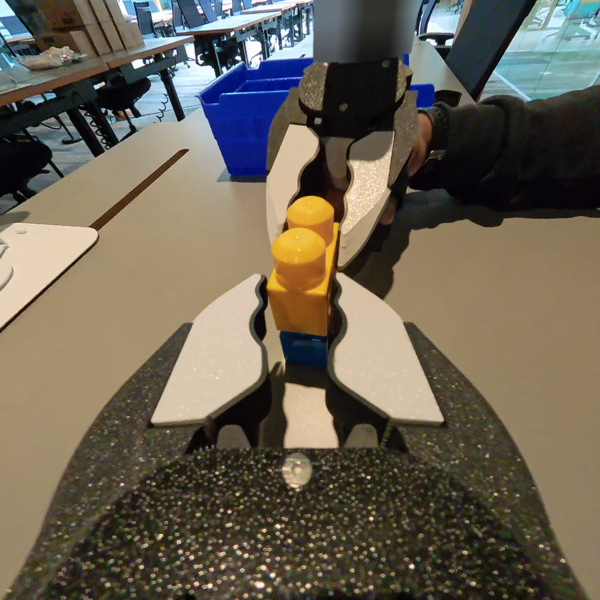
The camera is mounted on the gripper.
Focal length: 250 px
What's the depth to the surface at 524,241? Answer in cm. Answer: about 25.6 cm
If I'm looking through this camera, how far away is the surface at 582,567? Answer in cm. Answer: about 11.6 cm
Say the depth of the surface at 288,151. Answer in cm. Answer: about 17.1 cm
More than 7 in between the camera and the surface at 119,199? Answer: yep
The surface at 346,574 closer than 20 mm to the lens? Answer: nope
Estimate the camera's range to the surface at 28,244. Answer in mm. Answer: about 305 mm
